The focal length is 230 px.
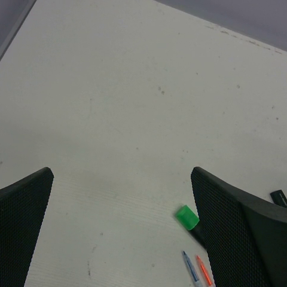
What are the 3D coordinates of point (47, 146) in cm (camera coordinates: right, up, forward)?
(-16.0, -0.5, 37.8)

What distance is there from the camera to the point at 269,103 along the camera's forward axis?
0.53 m

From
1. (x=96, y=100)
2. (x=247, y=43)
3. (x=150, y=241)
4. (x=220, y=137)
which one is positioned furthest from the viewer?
(x=247, y=43)

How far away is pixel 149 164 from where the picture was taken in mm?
411

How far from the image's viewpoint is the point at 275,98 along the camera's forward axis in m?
0.54

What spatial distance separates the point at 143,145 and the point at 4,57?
30.2 centimetres

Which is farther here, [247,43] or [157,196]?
[247,43]

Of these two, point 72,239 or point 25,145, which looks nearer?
point 72,239

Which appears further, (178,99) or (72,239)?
(178,99)

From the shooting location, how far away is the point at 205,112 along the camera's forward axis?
1.564 ft

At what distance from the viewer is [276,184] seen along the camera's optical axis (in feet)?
1.50

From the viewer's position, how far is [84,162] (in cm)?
38.4

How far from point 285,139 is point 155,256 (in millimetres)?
365

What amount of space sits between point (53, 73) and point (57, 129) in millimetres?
114

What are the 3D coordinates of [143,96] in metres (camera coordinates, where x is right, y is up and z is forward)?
(0.000, 0.092, 0.455)

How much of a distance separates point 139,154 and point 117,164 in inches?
1.69

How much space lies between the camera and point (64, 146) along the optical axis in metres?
0.39

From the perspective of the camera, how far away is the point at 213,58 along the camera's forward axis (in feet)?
1.75

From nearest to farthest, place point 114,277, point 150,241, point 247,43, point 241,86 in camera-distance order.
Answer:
point 114,277, point 150,241, point 241,86, point 247,43

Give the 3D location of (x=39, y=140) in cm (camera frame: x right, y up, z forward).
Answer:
(-17.4, 0.5, 37.9)

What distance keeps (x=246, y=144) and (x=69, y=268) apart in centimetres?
38.8

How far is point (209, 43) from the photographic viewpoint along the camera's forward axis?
0.55 meters

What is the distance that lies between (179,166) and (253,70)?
310mm
